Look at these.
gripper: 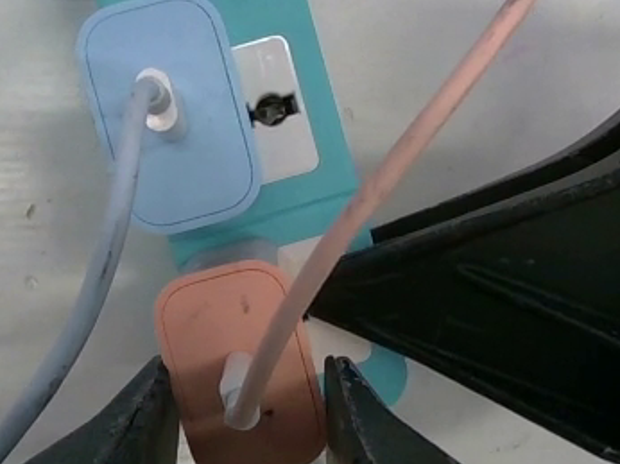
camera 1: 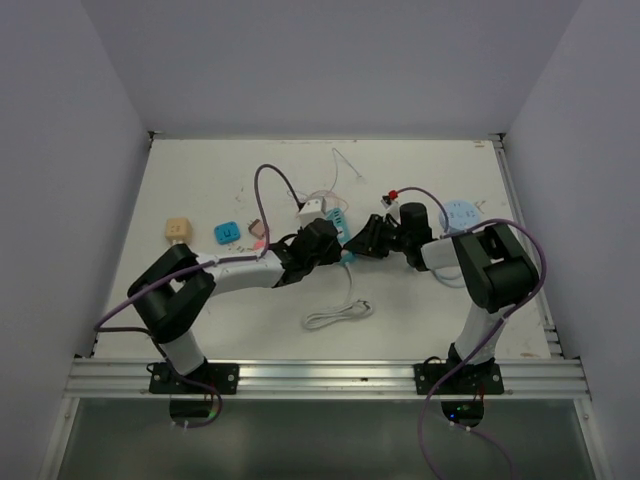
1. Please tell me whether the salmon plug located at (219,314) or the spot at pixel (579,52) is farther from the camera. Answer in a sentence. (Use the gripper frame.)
Of the salmon plug located at (219,314) and the spot at pixel (579,52), the one with the larger depth is the spot at pixel (579,52).
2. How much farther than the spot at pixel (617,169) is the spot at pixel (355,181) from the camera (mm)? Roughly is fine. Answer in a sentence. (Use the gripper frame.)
Depth-wise, the spot at pixel (355,181) exceeds the spot at pixel (617,169) by 27 mm.
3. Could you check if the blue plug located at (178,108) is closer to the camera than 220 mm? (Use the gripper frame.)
Yes
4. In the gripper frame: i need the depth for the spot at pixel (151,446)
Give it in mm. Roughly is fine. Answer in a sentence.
The camera sees the spot at pixel (151,446) at a depth of 112 mm.
